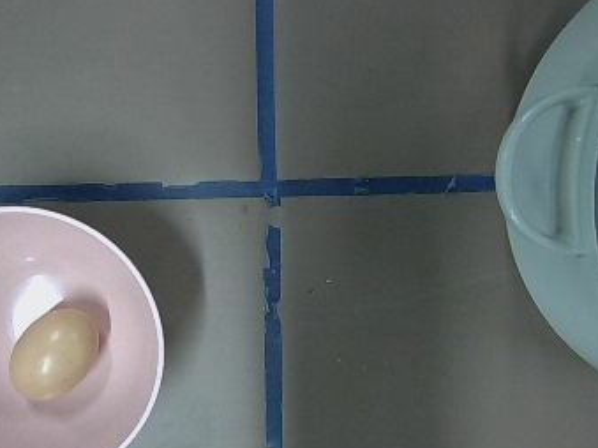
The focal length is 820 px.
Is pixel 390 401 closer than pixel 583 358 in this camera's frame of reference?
No

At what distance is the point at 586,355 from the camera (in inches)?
17.36

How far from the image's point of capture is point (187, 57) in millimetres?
470

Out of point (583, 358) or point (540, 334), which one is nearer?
point (583, 358)

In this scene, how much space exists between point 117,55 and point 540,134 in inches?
9.28

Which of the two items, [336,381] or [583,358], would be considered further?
[336,381]

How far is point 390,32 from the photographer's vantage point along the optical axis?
477mm

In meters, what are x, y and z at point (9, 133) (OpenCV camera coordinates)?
(-0.168, -0.053, 0.466)

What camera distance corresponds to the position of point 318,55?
0.48 metres

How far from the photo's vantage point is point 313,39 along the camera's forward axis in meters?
0.47

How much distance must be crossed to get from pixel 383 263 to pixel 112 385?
0.17m

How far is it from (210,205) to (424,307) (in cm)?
14.0

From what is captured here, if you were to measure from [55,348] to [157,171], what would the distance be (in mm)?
118

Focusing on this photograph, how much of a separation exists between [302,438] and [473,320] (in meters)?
0.12

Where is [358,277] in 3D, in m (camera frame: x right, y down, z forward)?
(0.035, 0.032, 0.488)

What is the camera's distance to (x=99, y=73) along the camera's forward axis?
46.7 centimetres

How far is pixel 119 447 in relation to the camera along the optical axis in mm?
413

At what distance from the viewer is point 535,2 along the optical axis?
482mm

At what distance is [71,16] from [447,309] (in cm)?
27.7

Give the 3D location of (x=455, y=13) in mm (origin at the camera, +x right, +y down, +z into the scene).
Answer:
(88, -118, 479)

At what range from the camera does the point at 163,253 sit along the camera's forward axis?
1.570ft
